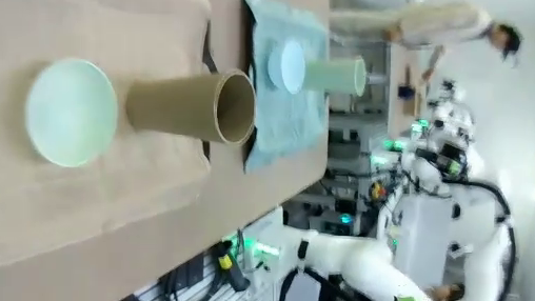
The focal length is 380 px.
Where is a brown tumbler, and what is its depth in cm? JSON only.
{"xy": [192, 106], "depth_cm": 44.7}
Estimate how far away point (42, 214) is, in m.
0.418
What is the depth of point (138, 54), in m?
0.532
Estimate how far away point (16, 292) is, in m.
0.389
